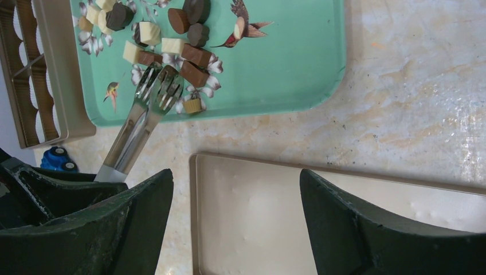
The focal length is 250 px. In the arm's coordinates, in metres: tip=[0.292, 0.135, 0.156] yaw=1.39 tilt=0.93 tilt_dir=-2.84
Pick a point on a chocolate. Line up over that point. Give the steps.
Chocolate: pixel (197, 55)
Going straight down, the gripper lands at: (307, 149)
Offset right in the picture: about -0.132 m
Offset up in the picture: about 0.111 m
Picture right, in the arm's axes = (cos(yaw), sin(yaw)) = (cos(1.39), sin(1.39)) = (0.180, 0.984)
Picture up, in the arm's axes = (-sin(yaw), cos(yaw)) = (-0.984, 0.180)
Move = offset right * picture right + offset up * picture up = -0.132 * (0.180, 0.984) + 0.111 * (-0.984, 0.180) = (-0.133, -0.110) m
New position = tip + move = (0.292, 0.135) + (-0.133, -0.110) = (0.159, 0.025) m
Distance to move = sqrt((-0.133)^2 + (-0.110)^2) = 0.173 m
Already lined up (within 0.02 m)? 0.173 >= 0.02, so no
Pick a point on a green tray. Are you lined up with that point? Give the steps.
Green tray: pixel (286, 58)
Going straight down, the gripper lands at: (307, 149)
Offset right in the picture: about -0.022 m
Offset up in the picture: about 0.098 m
Picture right, in the arm's axes = (cos(yaw), sin(yaw)) = (cos(1.39), sin(1.39)) = (0.180, 0.984)
Picture up, in the arm's axes = (-sin(yaw), cos(yaw)) = (-0.984, 0.180)
Move = offset right * picture right + offset up * picture up = -0.022 * (0.180, 0.984) + 0.098 * (-0.984, 0.180) = (-0.100, -0.004) m
New position = tip + move = (0.292, 0.135) + (-0.100, -0.004) = (0.192, 0.131) m
Distance to move = sqrt((-0.100)^2 + (-0.004)^2) = 0.100 m
Lined up (within 0.02 m)? 0.100 >= 0.02, so no
